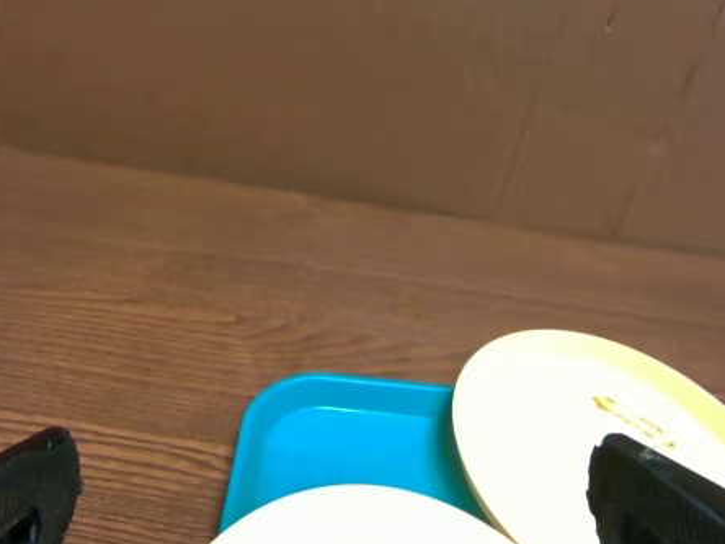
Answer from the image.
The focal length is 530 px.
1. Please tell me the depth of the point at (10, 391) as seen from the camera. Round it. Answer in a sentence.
By my estimate, the point at (10, 391) is 30 centimetres from the camera.
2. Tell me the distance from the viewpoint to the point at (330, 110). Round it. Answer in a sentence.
From the viewpoint of this photo, the point at (330, 110) is 58 centimetres away.
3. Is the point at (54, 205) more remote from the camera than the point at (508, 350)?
Yes
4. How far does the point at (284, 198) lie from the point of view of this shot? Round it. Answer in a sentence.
From the lens, the point at (284, 198) is about 59 centimetres away.
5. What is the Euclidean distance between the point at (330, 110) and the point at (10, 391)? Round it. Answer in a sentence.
Measured point to point, the point at (330, 110) and the point at (10, 391) are 41 centimetres apart.
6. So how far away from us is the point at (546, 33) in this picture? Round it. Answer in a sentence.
Along the camera's viewing axis, the point at (546, 33) is 52 centimetres out.
